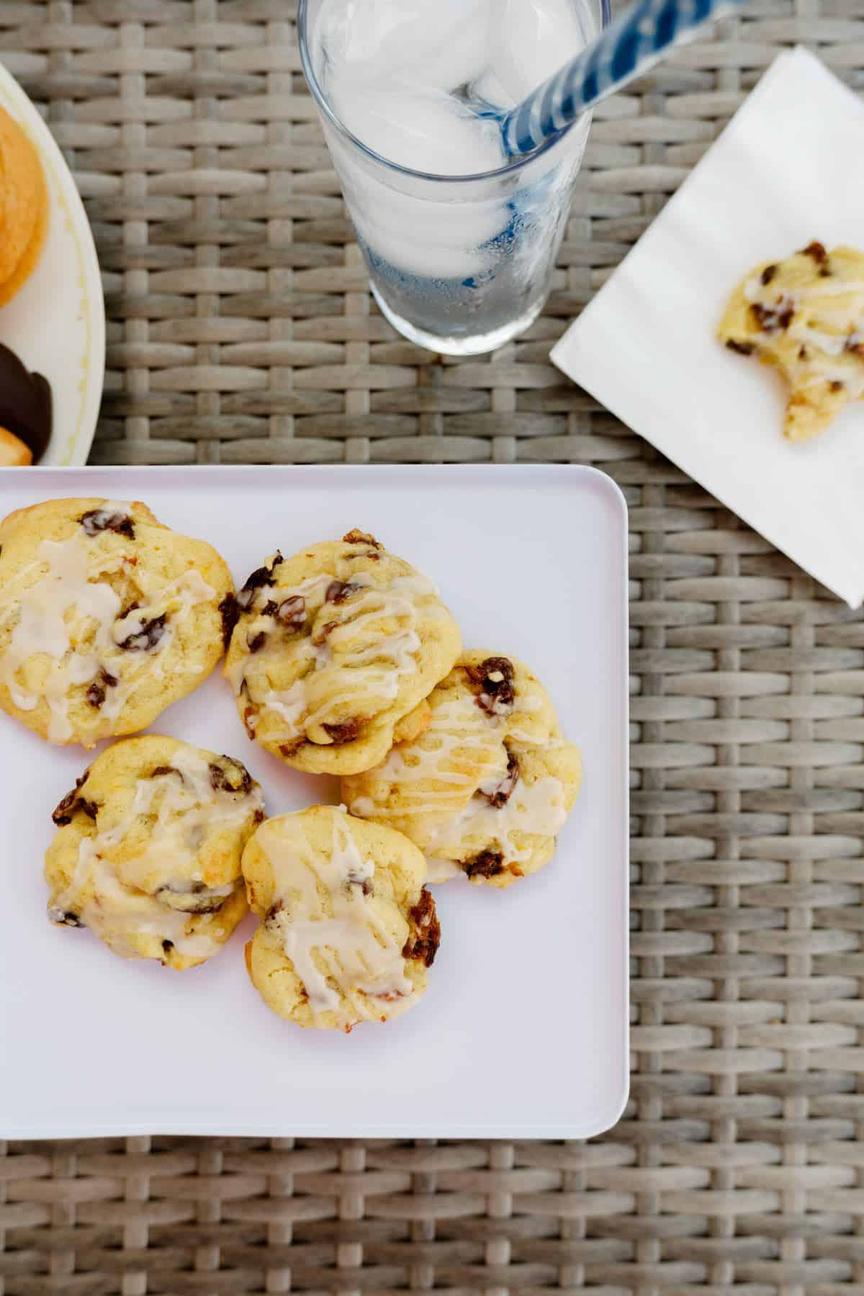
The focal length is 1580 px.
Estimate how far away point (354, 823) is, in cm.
42.8
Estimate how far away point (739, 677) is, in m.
0.516
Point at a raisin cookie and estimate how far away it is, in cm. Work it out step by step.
Location: (337, 654)
Edges: (275, 754), (394, 557)
Apparent size = sqrt((394 - 275)^2 + (754 - 557)^2) = 230 px
Physical size: about 6.2 cm
Depth = focal length * physical size / apparent size = 1580 * 6.2 / 230 = 42.6 cm
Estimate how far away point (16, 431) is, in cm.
48.9
